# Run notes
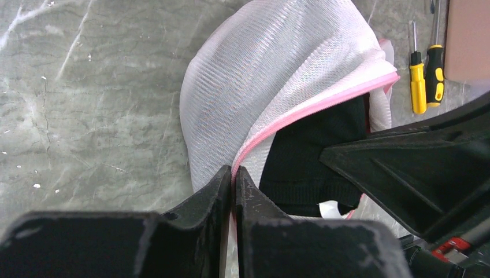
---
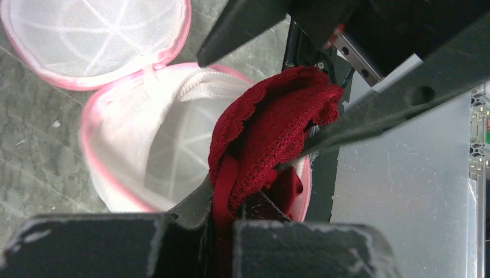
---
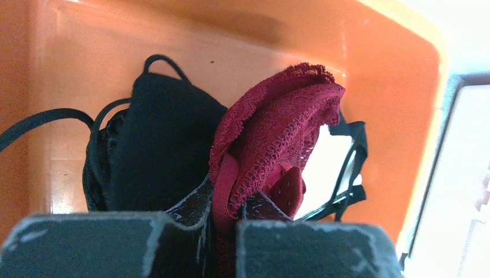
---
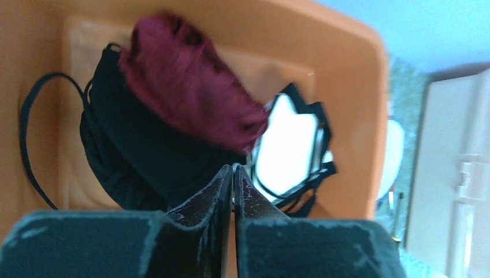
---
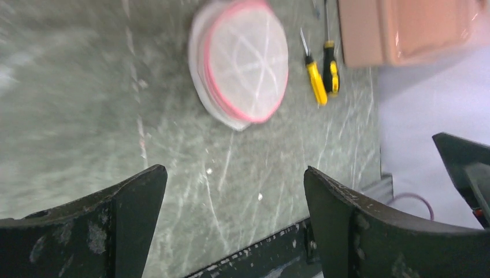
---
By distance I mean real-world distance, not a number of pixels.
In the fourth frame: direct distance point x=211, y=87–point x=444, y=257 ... 585 mm.
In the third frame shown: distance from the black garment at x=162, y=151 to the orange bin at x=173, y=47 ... 100 mm.
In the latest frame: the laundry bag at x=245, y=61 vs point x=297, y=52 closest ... The laundry bag at x=245, y=61.
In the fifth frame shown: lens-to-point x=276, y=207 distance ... 434 mm.
